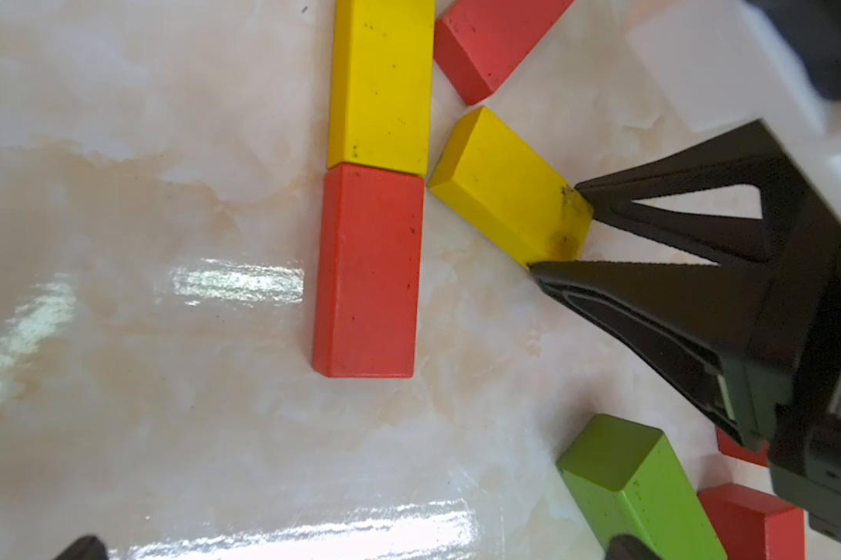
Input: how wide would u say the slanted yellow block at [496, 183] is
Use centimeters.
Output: 3.2
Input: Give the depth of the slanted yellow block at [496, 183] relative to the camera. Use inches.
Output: 6.9
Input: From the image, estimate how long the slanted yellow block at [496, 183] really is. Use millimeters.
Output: 62
